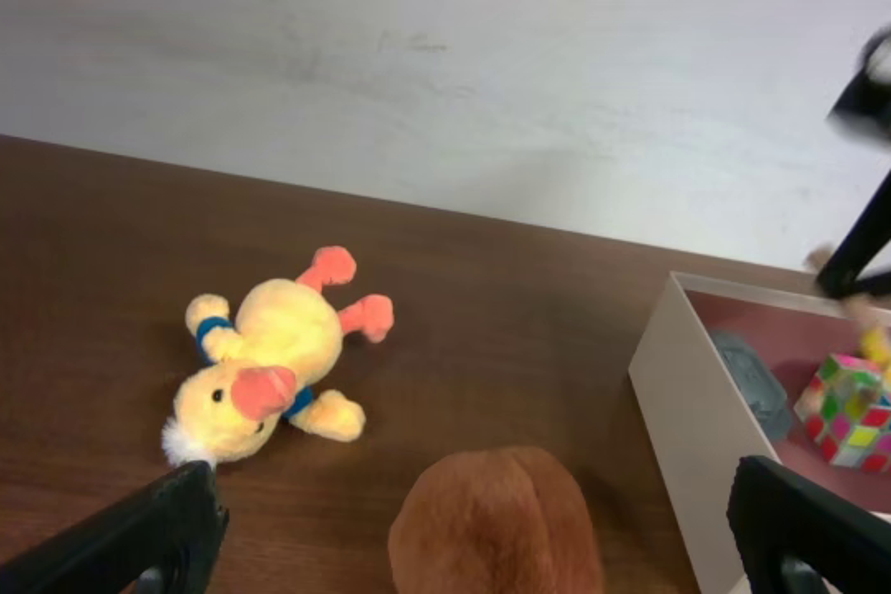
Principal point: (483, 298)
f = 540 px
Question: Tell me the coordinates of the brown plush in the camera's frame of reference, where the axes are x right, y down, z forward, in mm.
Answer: 4, 82, 187

